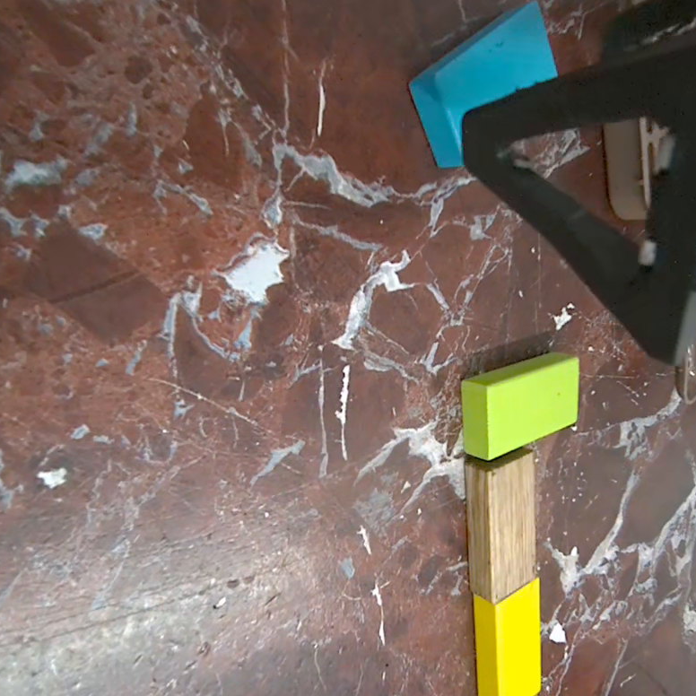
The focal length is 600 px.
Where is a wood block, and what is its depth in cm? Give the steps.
Pixel: (498, 526)
Endpoints: (500, 458), (505, 599)
Size in the image = sqrt((505 - 500)^2 + (599 - 458)^2) = 141 px
Physical size ≈ 6.2 cm
Depth = focal length * physical size / size in the image = 600 * 6.2 / 141 = 26.4 cm
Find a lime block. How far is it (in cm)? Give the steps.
Pixel: (520, 405)
Endpoints: (508, 365), (534, 442)
Size in the image = sqrt((534 - 508)^2 + (442 - 365)^2) = 81 px
Physical size ≈ 3.5 cm
Depth = focal length * physical size / size in the image = 600 * 3.5 / 81 = 25.9 cm
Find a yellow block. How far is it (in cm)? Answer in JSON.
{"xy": [507, 656], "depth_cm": 27.4}
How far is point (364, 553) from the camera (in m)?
0.23
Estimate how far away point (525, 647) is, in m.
0.28
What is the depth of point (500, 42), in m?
0.21
